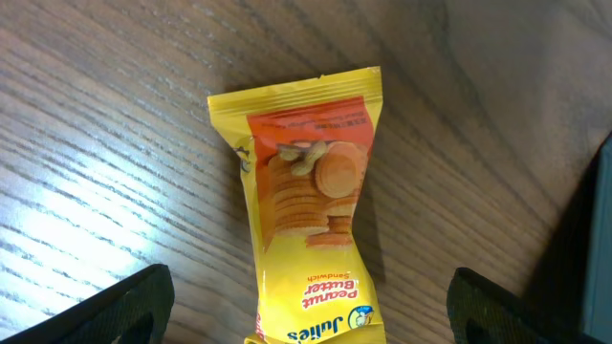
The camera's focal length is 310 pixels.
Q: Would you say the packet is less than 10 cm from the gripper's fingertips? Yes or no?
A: yes
